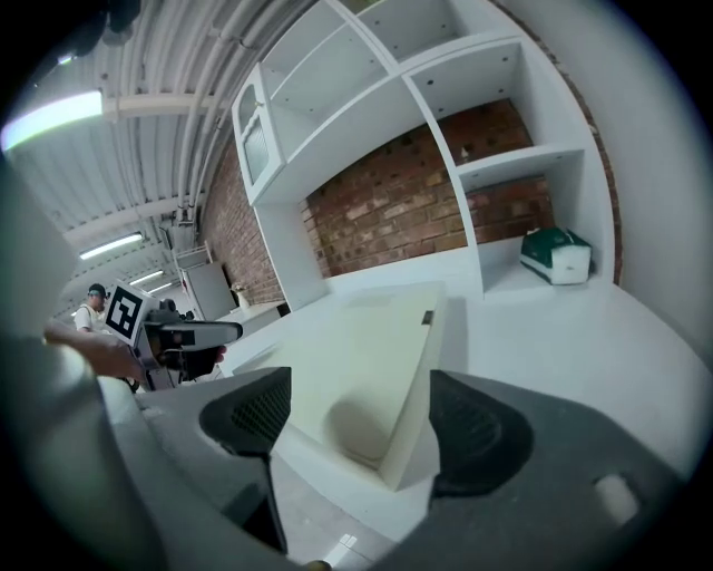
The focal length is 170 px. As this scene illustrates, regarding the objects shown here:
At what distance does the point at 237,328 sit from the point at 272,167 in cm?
54.7

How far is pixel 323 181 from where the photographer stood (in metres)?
0.667

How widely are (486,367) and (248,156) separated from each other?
0.982 m

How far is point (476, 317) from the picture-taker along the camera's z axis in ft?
0.831

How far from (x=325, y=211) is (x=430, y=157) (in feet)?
1.788

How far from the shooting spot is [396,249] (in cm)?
69.2

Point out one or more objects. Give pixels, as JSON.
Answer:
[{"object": "slab", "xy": [358, 358]}]

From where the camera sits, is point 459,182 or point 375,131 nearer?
point 459,182

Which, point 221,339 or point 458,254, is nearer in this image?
point 221,339

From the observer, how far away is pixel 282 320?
65.3 cm

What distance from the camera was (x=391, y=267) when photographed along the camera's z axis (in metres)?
0.639

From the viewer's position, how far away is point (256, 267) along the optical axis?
1.505 m

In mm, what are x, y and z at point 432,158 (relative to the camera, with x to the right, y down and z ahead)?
(266, -453, 482)

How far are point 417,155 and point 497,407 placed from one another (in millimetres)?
718

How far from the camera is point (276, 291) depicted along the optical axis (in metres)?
1.427

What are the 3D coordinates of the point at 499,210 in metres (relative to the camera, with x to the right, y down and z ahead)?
(0.467, -0.254, 0.430)

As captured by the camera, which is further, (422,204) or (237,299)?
(237,299)

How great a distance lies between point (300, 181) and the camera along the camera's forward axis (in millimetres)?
597
